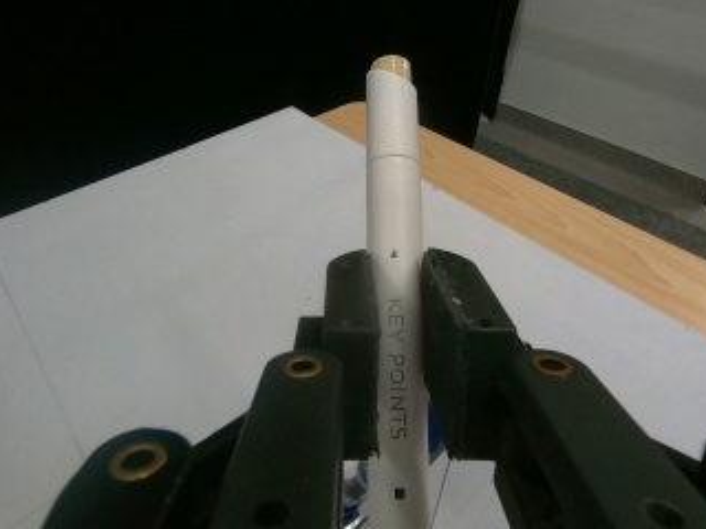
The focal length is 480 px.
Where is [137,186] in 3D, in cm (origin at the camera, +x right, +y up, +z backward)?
(-18.1, 6.6, -40.3)

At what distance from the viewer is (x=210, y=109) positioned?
71.7 cm

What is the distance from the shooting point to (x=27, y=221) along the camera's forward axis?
0.369 m

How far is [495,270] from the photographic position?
1.063 ft

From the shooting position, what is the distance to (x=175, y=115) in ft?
2.229

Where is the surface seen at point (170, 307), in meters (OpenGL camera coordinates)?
(-0.115, -0.027, -0.303)

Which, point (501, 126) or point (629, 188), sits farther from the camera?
point (501, 126)

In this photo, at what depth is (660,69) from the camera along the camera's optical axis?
136.6 cm

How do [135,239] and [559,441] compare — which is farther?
[135,239]

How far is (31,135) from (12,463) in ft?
1.517

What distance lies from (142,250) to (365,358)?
312 mm

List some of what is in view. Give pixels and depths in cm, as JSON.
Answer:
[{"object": "pen", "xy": [393, 155], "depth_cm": 9.8}]

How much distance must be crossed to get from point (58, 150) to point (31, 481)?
48.1cm

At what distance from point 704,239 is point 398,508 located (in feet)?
5.279

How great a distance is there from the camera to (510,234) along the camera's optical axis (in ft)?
1.150

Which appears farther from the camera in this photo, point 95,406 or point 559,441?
point 95,406

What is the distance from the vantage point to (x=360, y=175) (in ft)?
1.350

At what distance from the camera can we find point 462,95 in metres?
1.163
